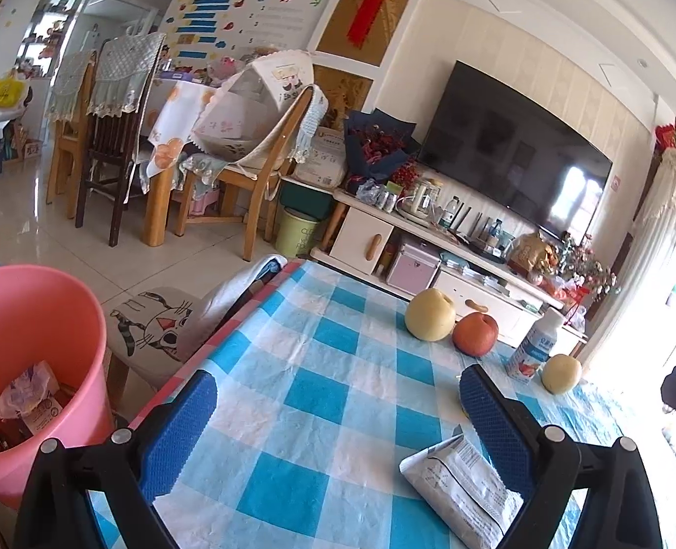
Question: Identify whichever of the point at x=346, y=130 and the point at x=552, y=319 lies farther from the camera.
Answer: point at x=346, y=130

Question: Check whether the point at x=552, y=216 lies at a greater depth than the point at x=276, y=142. Answer yes or no.
Answer: yes

Question: How far does the camera sit from the point at x=165, y=415? Measure in m. Digits only.
Answer: 0.07

